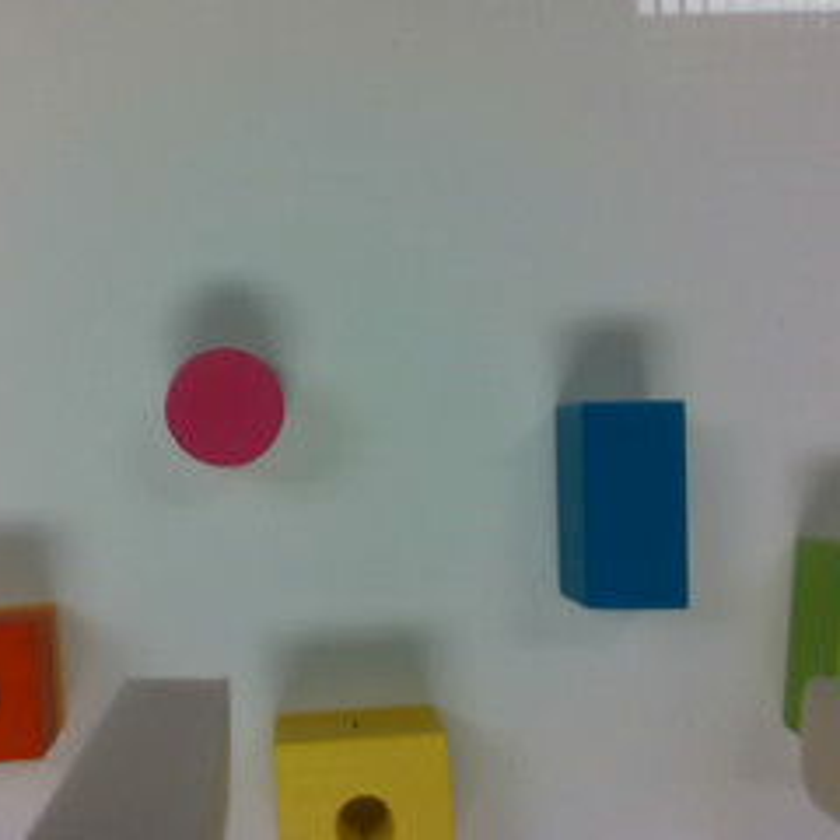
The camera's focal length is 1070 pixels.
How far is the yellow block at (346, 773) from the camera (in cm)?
30.0
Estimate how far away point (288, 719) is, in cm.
32.9
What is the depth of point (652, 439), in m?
0.307
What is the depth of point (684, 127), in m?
0.332
